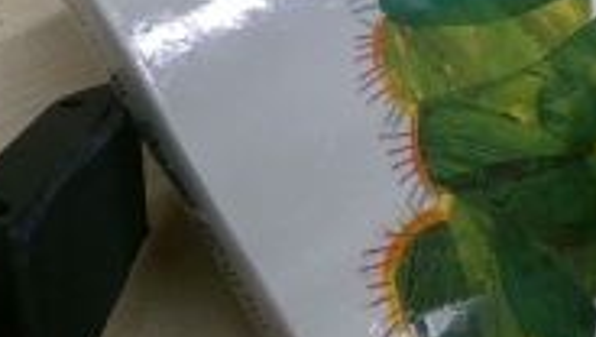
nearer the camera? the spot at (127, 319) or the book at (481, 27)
the book at (481, 27)
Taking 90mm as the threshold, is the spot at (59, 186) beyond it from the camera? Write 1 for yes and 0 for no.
0
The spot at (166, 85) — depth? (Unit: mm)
approx. 72mm
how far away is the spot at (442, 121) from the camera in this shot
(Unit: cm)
approx. 8cm
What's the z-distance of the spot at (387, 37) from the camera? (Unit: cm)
approx. 8cm
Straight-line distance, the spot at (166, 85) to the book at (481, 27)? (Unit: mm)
approx. 39mm
